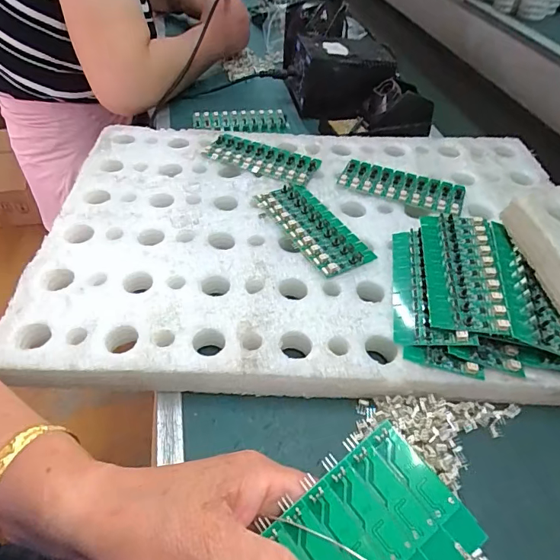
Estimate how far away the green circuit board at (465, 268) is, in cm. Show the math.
Edge pixels: (460, 216), (472, 332)
Physical size: about 10.3 cm
Apparent size = sqrt((472 - 460)^2 + (332 - 216)^2) = 117 px
Focal length: about 430 px
Distance = focal length * physical size / apparent size = 430 * 10.3 / 117 = 37.9 cm
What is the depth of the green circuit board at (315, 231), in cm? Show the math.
Edge pixels: (273, 190), (354, 268)
Physical size: about 11.6 cm
Apparent size = sqrt((354 - 273)^2 + (268 - 190)^2) = 112 px
Distance = focal length * physical size / apparent size = 430 * 11.6 / 112 = 44.5 cm
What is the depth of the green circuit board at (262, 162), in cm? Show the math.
Edge pixels: (207, 146), (313, 175)
Physical size: about 13.5 cm
Apparent size = sqrt((313 - 207)^2 + (175 - 146)^2) = 110 px
Distance = focal length * physical size / apparent size = 430 * 13.5 / 110 = 52.8 cm
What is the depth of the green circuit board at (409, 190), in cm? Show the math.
Edge pixels: (341, 172), (464, 202)
Physical size: about 14.7 cm
Apparent size = sqrt((464 - 341)^2 + (202 - 172)^2) = 127 px
Distance = focal length * physical size / apparent size = 430 * 14.7 / 127 = 49.8 cm
